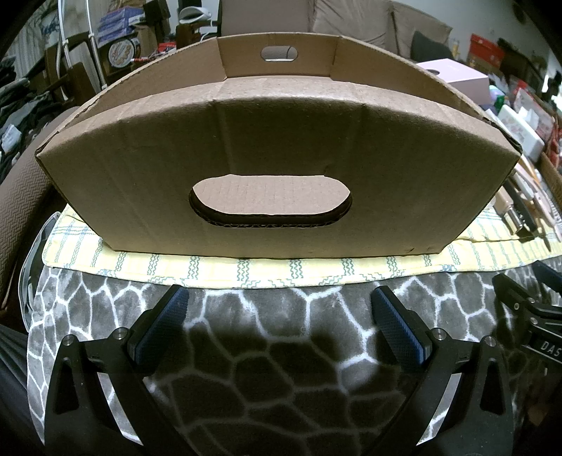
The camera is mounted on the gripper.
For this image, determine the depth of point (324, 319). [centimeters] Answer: 10.1 centimeters
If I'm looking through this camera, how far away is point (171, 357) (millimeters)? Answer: 86 millimeters
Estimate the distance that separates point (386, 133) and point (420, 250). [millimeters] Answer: 93 millimeters
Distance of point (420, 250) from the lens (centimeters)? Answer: 11.3 centimeters
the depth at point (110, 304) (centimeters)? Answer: 9.9 centimeters
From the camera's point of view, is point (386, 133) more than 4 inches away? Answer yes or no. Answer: no
